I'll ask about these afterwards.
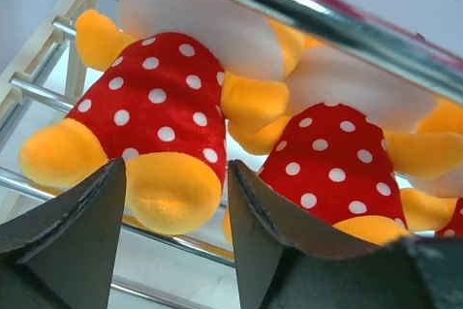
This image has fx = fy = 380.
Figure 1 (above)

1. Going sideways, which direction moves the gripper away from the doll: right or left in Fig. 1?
left
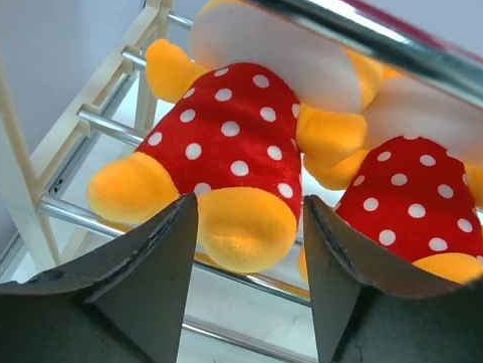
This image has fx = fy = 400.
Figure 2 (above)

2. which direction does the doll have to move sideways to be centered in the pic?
left
